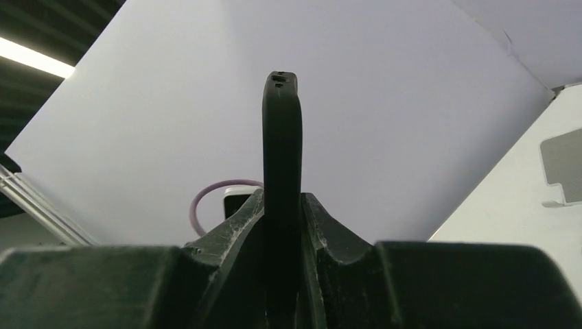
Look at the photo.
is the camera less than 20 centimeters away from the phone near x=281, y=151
yes

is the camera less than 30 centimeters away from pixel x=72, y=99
no

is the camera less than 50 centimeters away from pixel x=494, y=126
no

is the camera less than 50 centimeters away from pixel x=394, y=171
no

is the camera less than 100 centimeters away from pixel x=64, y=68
no

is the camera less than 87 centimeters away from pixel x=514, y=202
yes

